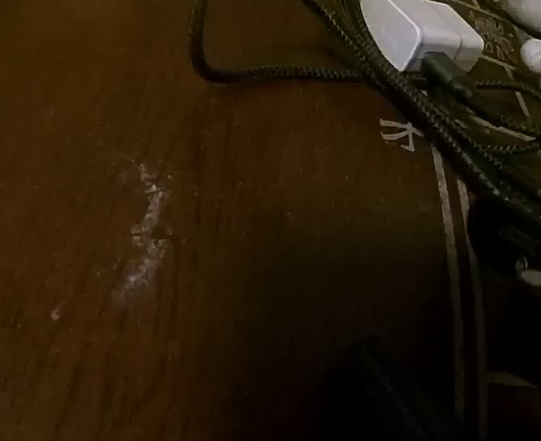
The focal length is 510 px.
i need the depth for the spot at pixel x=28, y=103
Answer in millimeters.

Roughly 168 mm.

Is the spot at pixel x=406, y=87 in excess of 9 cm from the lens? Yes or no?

Yes

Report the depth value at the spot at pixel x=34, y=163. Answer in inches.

6.0 in, roughly.

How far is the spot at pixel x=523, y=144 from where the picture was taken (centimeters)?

It's 22.7 cm away.

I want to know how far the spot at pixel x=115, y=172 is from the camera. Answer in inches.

About 6.3 in from the camera.

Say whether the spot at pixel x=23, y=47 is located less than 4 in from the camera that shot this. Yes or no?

No

